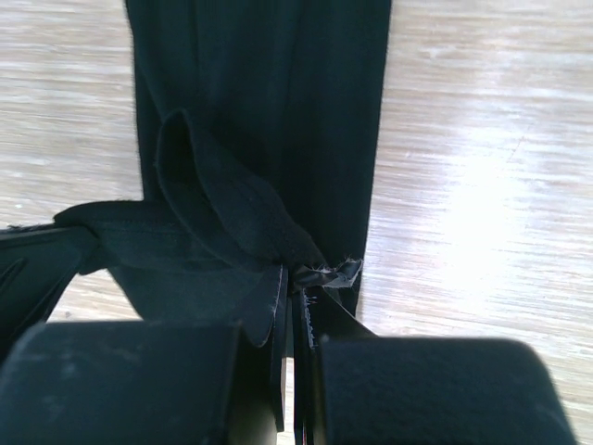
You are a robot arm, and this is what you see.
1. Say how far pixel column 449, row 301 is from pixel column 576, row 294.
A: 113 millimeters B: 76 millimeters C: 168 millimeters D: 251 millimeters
B: 76 millimeters
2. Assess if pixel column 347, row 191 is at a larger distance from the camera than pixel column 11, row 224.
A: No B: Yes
A: No
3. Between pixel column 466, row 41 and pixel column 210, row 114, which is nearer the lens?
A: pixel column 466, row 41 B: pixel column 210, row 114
A: pixel column 466, row 41
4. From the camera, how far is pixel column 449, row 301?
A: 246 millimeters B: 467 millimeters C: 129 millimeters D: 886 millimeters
A: 246 millimeters
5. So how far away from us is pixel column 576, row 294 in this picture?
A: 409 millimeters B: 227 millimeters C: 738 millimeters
B: 227 millimeters
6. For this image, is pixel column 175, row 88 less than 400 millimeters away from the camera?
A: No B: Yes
B: Yes
